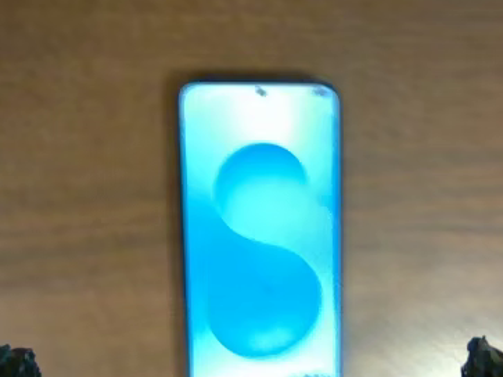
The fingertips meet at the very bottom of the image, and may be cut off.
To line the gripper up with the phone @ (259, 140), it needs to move 0.002 metres to the right.
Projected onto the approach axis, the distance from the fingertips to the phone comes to 0.132 metres.
